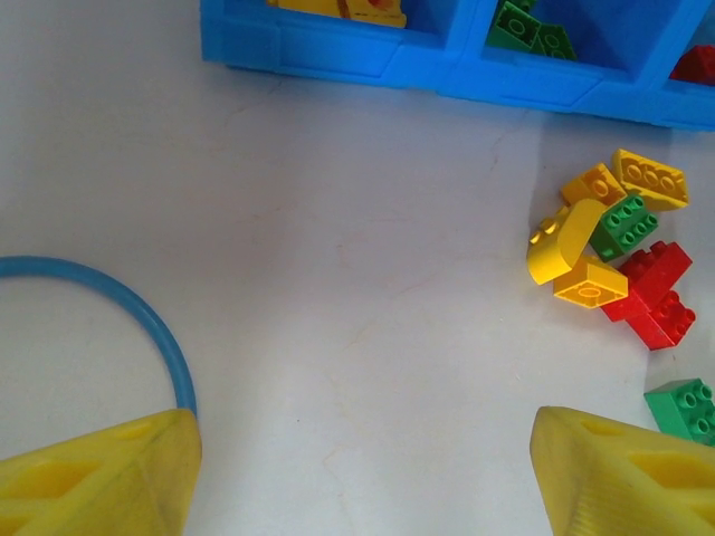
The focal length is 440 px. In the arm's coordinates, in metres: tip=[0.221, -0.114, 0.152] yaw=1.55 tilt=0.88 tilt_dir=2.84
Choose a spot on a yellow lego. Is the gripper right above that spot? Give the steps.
Yellow lego: pixel (659, 183)
Going straight down, the gripper lands at: (277, 440)
Gap right in the picture ≈ 0.279 m
Gap up in the picture ≈ 0.183 m
Picture right, in the arm's axes = (cos(yaw), sin(yaw)) = (cos(1.55), sin(1.55)) = (0.021, 1.000)
Picture up, in the arm's axes = (-sin(yaw), cos(yaw)) = (-1.000, 0.021)
Move = gap right × picture right + gap up × picture up = 0.279 × (0.021, 1.000) + 0.183 × (-1.000, 0.021) = (-0.177, 0.283) m
New position = tip + move = (0.221, -0.114) + (-0.177, 0.283) = (0.044, 0.169) m
Distance to move = √((-0.177)² + 0.283²) = 0.334 m
Lined up (within 0.02 m)? 0.334 ≥ 0.02, so no
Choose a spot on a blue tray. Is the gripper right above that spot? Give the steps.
Blue tray: pixel (629, 44)
Going straight down, the gripper lands at: (277, 440)
Gap right in the picture ≈ 0.226 m
Gap up in the picture ≈ 0.264 m
Picture right, in the arm's axes = (cos(yaw), sin(yaw)) = (cos(1.55), sin(1.55)) = (0.021, 1.000)
Picture up, in the arm's axes = (-sin(yaw), cos(yaw)) = (-1.000, 0.021)
Move = gap right × picture right + gap up × picture up = 0.226 × (0.021, 1.000) + 0.264 × (-1.000, 0.021) = (-0.259, 0.232) m
New position = tip + move = (0.221, -0.114) + (-0.259, 0.232) = (-0.038, 0.118) m
Distance to move = √((-0.259)² + 0.232²) = 0.348 m
Lined up (within 0.02 m)? 0.348 ≥ 0.02, so no
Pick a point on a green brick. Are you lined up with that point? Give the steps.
Green brick: pixel (627, 222)
Going straight down, the gripper lands at: (277, 440)
Gap right in the picture ≈ 0.238 m
Gap up in the picture ≈ 0.144 m
Picture right, in the arm's axes = (cos(yaw), sin(yaw)) = (cos(1.55), sin(1.55)) = (0.021, 1.000)
Picture up, in the arm's axes = (-sin(yaw), cos(yaw)) = (-1.000, 0.021)
Move = gap right × picture right + gap up × picture up = 0.238 × (0.021, 1.000) + 0.144 × (-1.000, 0.021) = (-0.139, 0.241) m
New position = tip + move = (0.221, -0.114) + (-0.139, 0.241) = (0.082, 0.127) m
Distance to move = √((-0.139)² + 0.241²) = 0.278 m
Lined up (within 0.02 m)? 0.278 ≥ 0.02, so no
